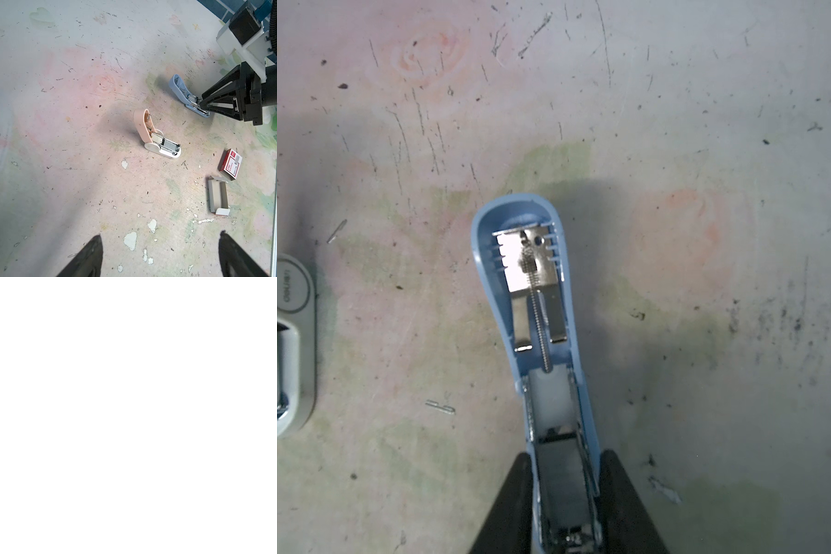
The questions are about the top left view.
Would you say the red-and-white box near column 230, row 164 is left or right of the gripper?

right

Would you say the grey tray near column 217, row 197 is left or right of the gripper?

right

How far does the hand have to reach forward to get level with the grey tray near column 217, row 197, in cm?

14.9 cm

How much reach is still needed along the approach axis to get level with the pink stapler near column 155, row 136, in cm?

17.4 cm

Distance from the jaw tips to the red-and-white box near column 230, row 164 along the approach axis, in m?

0.193 m

